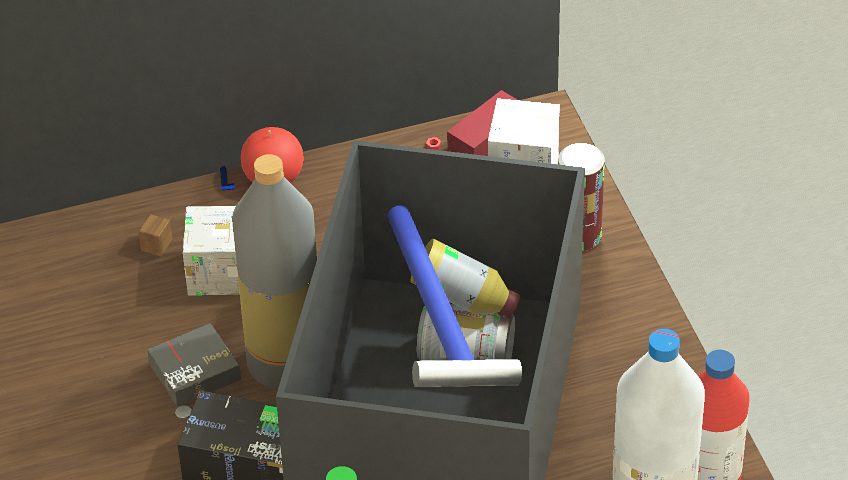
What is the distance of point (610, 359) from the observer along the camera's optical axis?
2.954m

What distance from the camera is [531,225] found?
2.928m

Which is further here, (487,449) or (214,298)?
(214,298)

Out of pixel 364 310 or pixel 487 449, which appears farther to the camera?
pixel 364 310

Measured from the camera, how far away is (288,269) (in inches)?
110.10

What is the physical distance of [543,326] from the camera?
2.987 meters

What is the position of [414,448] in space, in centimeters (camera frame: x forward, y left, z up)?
(265.4, 1.0, -21.2)

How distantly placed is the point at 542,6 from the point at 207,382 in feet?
2.206

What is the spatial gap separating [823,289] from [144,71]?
1.392 m

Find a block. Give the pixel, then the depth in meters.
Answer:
(155, 235), 3.057 meters

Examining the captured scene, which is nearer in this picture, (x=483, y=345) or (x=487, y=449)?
(x=487, y=449)

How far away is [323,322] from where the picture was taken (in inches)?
110.71

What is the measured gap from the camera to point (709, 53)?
445.8cm

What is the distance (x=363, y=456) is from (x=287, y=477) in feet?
0.322

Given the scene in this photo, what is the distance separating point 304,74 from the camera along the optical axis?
3.184 m

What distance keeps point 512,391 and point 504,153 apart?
268 millimetres

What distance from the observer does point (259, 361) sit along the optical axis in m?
2.912

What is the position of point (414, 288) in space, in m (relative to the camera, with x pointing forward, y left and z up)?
(3.033, 0.011, -0.056)
